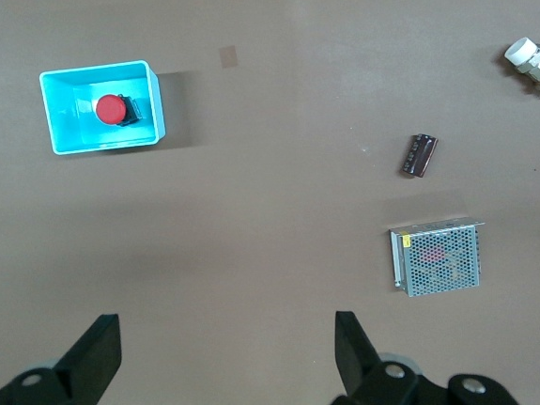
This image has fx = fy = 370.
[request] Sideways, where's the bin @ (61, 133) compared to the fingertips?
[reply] 25.6 centimeters to the left.
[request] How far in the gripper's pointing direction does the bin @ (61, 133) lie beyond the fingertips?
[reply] 34.9 centimeters.
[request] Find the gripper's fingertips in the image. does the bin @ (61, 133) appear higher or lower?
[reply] Higher.
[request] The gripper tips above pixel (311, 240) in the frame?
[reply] No.
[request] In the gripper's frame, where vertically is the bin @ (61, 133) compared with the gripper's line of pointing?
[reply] 10.1 centimeters up.
